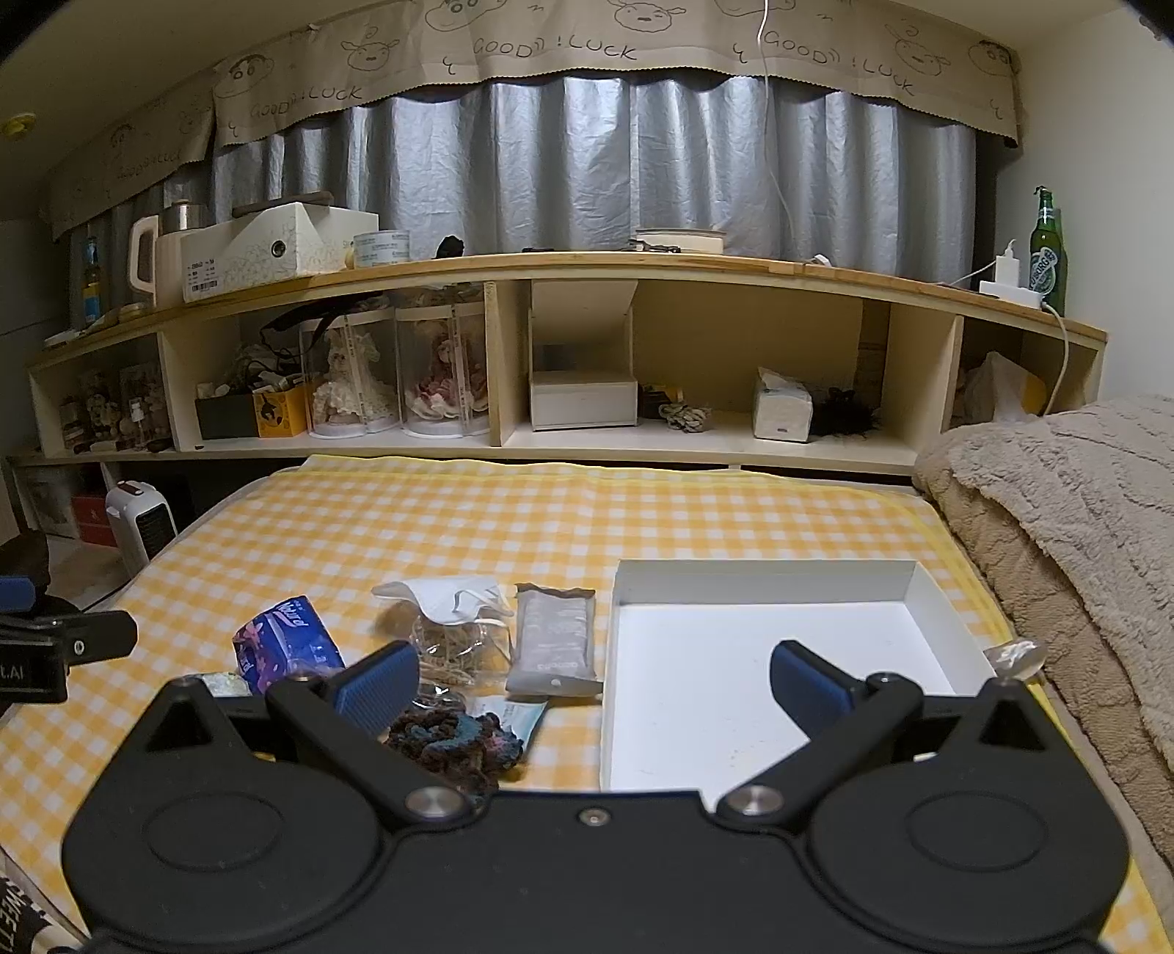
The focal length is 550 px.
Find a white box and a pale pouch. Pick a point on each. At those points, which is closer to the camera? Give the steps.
White box: pixel (291, 240), depth: about 64.4 cm
Pale pouch: pixel (552, 654), depth: about 45.0 cm
Comparison: 45.0 < 64.4
Closer: pale pouch
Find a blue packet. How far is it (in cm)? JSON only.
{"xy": [287, 641], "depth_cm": 38.2}
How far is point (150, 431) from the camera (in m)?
0.91
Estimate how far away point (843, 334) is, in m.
0.93
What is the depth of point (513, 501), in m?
0.71
